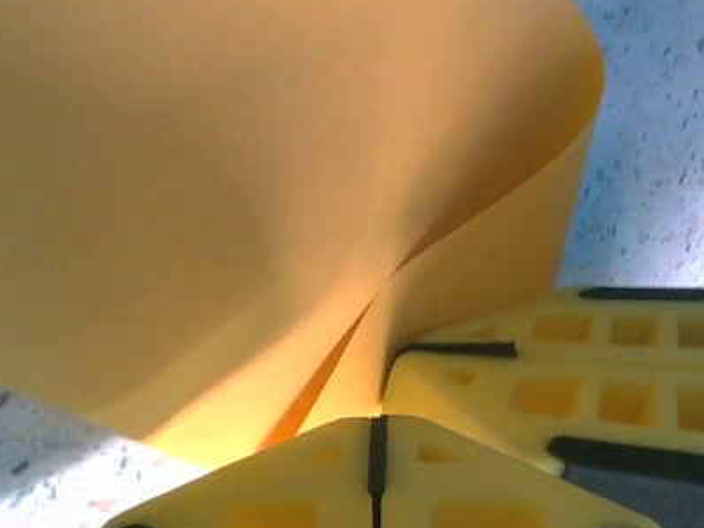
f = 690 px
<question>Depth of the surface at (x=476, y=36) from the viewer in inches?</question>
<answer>4</answer>
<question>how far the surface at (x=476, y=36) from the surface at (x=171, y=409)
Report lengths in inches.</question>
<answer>3</answer>
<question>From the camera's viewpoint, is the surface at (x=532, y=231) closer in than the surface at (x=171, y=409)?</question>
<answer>No</answer>
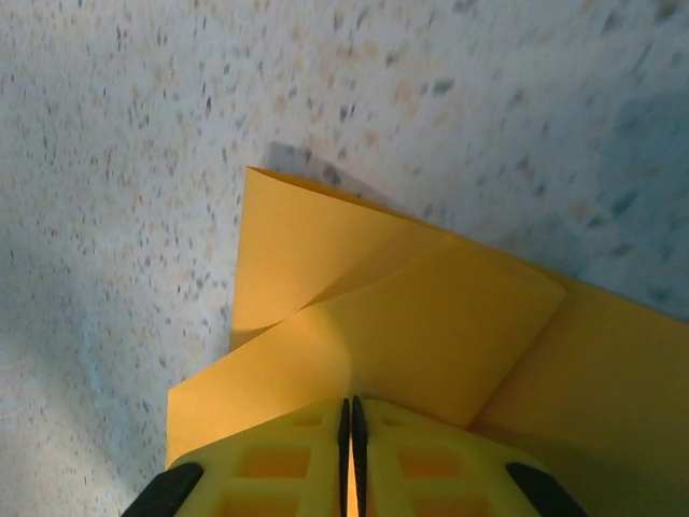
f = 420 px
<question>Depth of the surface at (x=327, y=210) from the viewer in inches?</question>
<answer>3</answer>
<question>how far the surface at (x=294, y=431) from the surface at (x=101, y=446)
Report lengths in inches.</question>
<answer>7</answer>
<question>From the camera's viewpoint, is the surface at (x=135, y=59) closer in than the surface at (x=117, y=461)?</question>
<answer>Yes</answer>
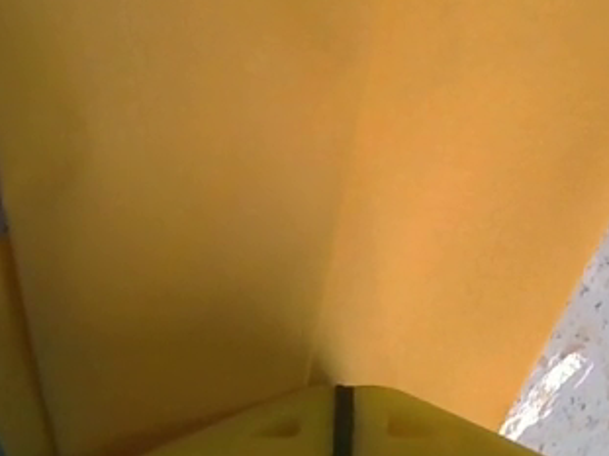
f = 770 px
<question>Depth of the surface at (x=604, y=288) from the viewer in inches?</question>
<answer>5</answer>
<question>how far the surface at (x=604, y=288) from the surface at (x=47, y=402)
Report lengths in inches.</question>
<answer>3</answer>
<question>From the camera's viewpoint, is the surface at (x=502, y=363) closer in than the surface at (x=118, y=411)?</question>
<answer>No</answer>
